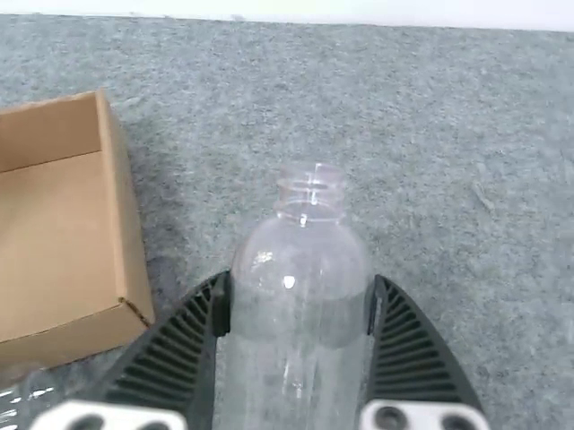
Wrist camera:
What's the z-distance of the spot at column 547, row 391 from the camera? It's about 20.9 centimetres away.
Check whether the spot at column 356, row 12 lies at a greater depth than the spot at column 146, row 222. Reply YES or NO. YES.
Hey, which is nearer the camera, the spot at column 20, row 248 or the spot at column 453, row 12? Closer: the spot at column 20, row 248
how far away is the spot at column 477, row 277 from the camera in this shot Roughly 24.2 centimetres.
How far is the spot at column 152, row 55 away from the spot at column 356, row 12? It's about 19.0 centimetres.
